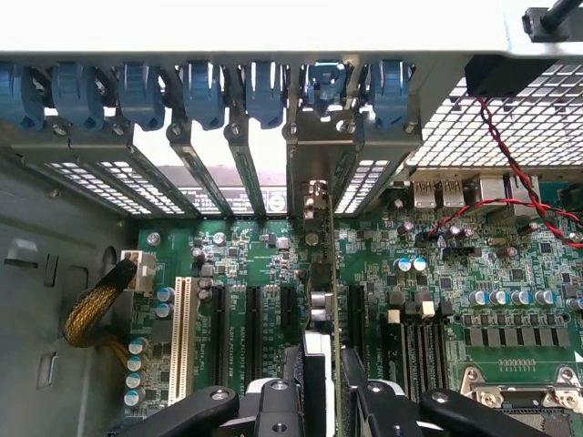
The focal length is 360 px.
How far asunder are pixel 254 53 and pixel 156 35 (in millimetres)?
24

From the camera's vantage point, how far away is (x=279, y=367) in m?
0.210

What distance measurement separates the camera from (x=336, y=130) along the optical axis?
0.411ft

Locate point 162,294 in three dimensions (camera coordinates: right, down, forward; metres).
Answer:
(-0.076, 0.043, 0.212)

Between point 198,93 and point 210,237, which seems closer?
point 198,93

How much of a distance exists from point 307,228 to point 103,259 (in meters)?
0.119

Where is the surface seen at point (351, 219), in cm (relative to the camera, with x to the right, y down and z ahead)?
(3.9, -0.2, 23.1)

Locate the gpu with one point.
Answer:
(318,283)

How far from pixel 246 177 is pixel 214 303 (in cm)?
9.2

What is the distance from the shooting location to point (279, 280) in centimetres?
22.1

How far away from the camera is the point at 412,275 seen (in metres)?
0.223

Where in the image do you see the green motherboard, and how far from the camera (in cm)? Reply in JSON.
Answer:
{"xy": [438, 300], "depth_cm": 22.0}

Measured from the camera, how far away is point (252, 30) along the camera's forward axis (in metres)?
0.086

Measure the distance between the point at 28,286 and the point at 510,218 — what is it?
24.9 cm

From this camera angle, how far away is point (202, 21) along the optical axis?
86mm

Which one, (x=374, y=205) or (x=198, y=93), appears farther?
(x=374, y=205)

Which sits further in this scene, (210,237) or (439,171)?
(210,237)

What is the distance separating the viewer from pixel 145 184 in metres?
0.165

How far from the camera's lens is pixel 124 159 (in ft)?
0.440
